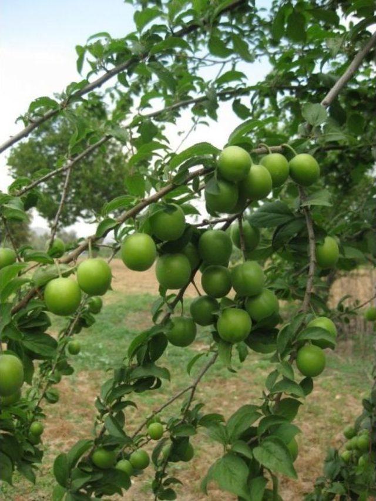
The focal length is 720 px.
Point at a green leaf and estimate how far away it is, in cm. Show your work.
Location: (229, 475)
Endpoints: (211, 466), (246, 483)
Apparent size = √((246 − 211)² + (483 − 466)²) = 39 px
True size ≈ 3.5 cm
Depth = focal length × true size ÷ apparent size = 720 × 3.5 ÷ 39 = 64.6 cm
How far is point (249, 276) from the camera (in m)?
0.702
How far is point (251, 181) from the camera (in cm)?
68.6
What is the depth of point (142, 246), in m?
0.662
